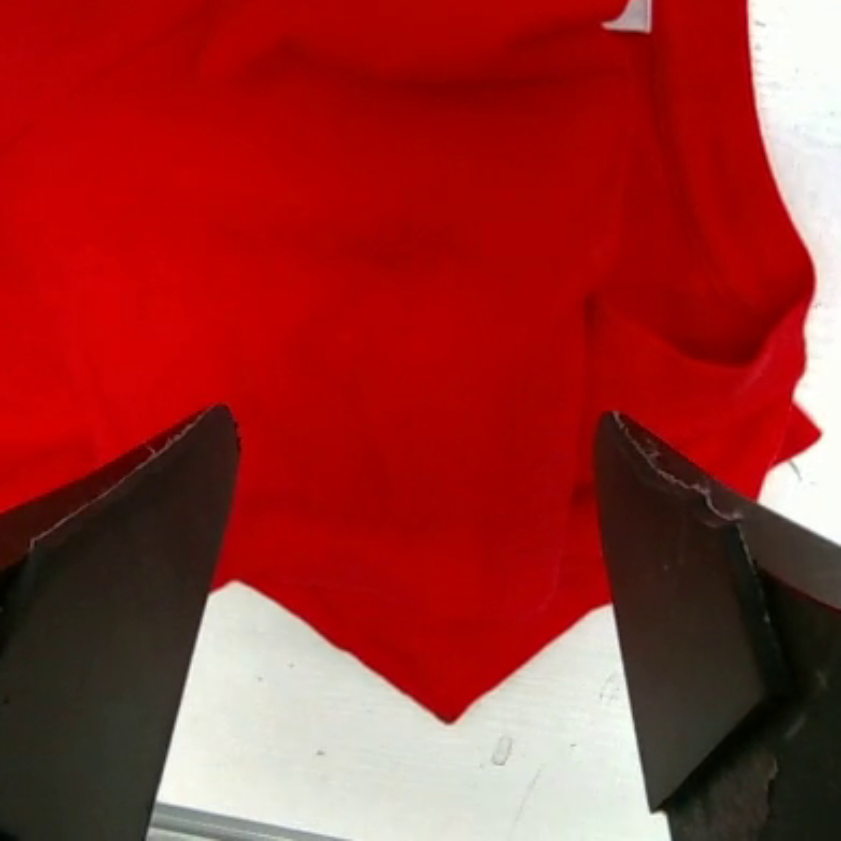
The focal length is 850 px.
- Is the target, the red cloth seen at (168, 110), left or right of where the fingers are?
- Left.
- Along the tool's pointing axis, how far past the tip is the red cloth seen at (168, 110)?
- 0.120 m.
